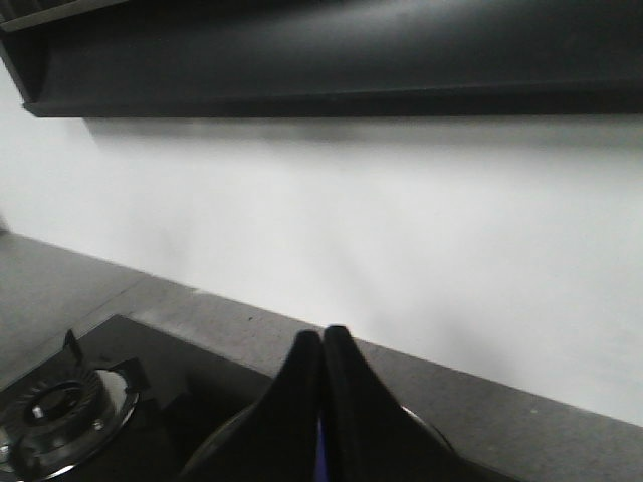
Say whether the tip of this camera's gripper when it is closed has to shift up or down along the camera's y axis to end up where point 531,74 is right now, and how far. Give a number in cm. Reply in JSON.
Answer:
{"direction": "up", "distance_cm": 13.3}

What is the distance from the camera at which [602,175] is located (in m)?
0.378

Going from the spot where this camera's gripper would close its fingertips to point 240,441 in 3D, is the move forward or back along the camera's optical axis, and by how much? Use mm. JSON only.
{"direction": "back", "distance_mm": 48}

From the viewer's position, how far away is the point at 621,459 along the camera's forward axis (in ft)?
1.392

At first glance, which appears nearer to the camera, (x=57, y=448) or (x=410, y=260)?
(x=410, y=260)

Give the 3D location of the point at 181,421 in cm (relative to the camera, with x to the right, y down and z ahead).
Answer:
(-16.6, 21.9, 57.0)

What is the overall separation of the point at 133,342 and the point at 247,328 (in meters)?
0.174

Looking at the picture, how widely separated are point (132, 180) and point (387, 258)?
0.421 m

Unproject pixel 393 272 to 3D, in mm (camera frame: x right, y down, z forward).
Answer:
(73, 45, 526)

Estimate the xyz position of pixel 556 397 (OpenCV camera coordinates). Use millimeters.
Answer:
(229, 166, 494)

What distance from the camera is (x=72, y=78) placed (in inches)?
24.25

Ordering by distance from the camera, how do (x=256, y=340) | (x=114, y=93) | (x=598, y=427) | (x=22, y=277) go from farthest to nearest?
(x=22, y=277) > (x=256, y=340) > (x=114, y=93) > (x=598, y=427)

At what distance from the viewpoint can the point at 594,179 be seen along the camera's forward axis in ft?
1.252

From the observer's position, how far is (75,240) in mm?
941

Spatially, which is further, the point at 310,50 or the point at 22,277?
the point at 22,277

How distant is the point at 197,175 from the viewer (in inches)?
24.87

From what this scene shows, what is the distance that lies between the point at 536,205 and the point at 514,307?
110 millimetres

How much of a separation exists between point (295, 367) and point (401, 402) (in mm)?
479

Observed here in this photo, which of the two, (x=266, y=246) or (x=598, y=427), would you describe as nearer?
(x=598, y=427)

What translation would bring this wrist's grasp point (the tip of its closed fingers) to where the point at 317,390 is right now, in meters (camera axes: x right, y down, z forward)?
(-0.002, -0.004, -0.032)

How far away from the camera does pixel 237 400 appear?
579 mm

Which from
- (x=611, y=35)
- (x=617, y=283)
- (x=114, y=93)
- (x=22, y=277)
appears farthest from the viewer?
(x=22, y=277)

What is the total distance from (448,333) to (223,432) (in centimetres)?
26.8

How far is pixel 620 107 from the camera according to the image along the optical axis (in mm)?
294

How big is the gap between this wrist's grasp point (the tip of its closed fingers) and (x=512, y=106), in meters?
0.266

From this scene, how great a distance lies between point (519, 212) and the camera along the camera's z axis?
424mm

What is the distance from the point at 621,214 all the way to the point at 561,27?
157mm
